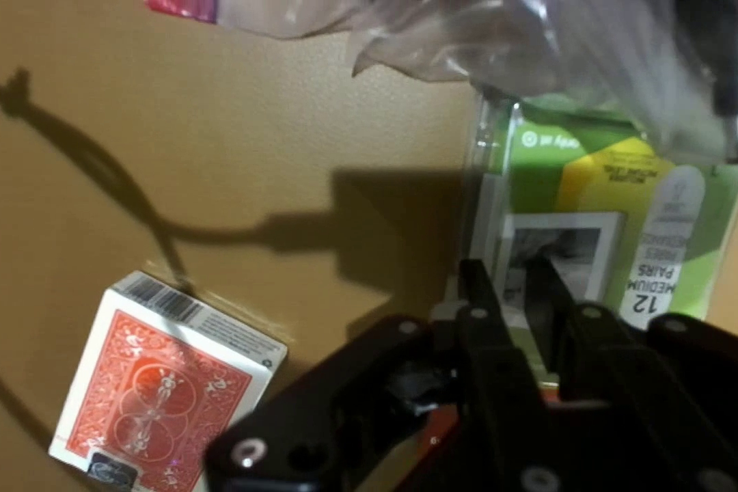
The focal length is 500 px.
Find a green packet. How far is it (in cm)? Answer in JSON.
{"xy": [591, 203], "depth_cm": 16.5}
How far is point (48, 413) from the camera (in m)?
0.248
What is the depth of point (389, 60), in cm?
16.7
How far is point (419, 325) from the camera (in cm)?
12.2
